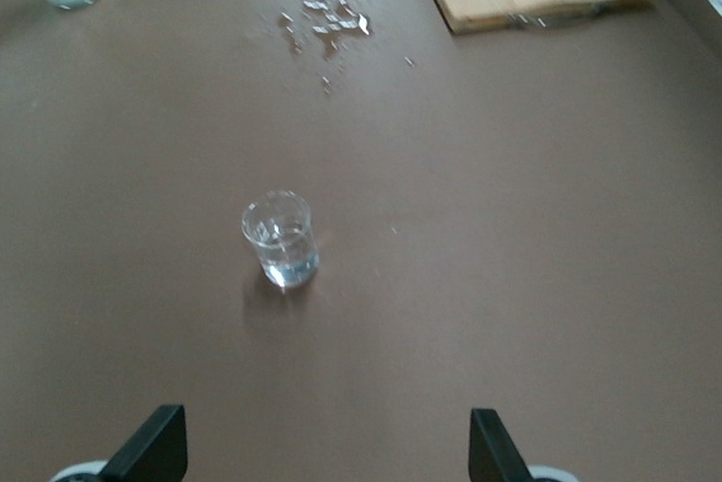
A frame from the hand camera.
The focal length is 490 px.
The alignment correction needed for the cup at (x=277, y=230) in the tool frame is 0.058 meters left and 0.039 meters up.
The approach-axis offset between the TCP and the cup at (x=277, y=230) is 0.250 meters.
